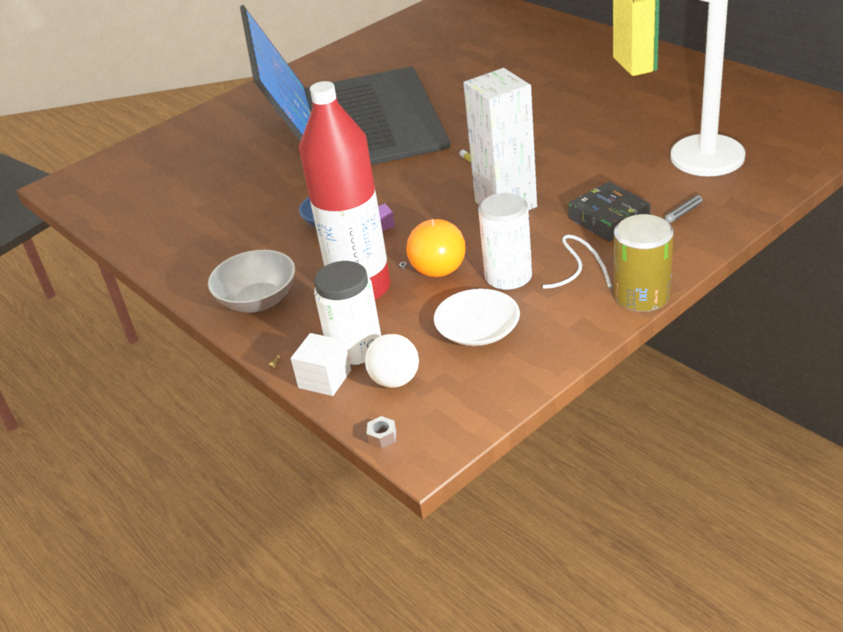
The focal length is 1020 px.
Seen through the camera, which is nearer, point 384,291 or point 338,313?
point 338,313

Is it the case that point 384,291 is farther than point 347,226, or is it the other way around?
point 384,291

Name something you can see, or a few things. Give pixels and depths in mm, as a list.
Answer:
- box (605, 209): 1482 mm
- bowl (476, 317): 1365 mm

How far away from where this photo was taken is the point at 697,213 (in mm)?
1500

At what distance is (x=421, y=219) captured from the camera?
5.157 ft

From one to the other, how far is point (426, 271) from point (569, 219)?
253 mm

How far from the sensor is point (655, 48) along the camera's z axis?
1.464m

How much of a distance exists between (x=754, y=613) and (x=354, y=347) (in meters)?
1.025

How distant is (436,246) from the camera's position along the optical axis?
140.0 centimetres

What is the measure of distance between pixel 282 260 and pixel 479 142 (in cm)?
33.6

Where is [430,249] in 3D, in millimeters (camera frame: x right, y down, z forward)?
(12, -91, 1400)

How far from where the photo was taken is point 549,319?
4.427 ft

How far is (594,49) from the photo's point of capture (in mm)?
1963

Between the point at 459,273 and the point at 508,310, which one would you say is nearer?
the point at 508,310

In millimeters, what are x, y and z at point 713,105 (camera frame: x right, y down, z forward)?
(443, -319, 1541)

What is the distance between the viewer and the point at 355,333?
1284mm

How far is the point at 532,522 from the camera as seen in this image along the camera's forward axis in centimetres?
207.9

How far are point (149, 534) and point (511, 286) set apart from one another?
1.164 metres
